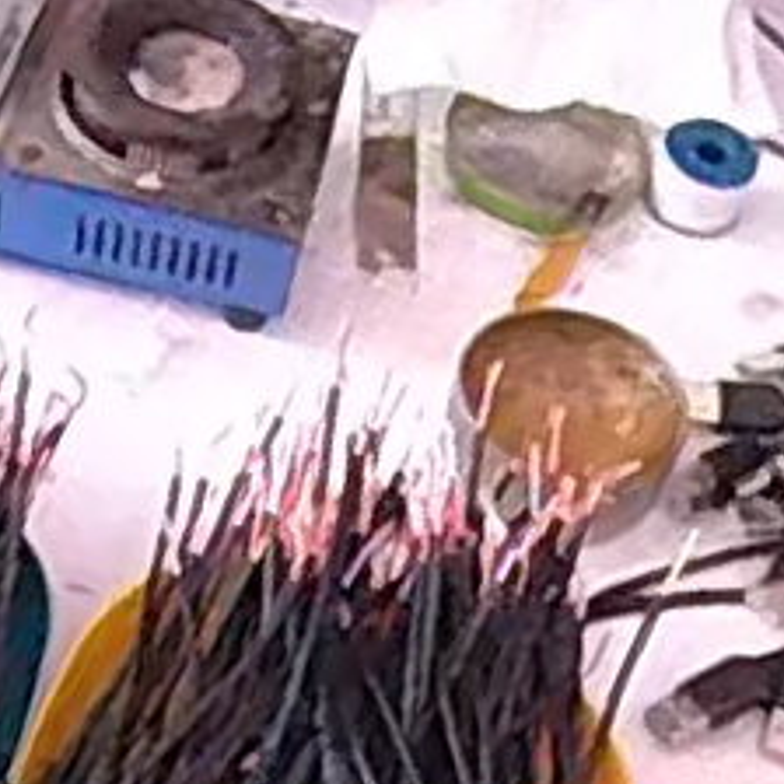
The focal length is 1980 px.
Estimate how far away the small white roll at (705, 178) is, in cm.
63.4
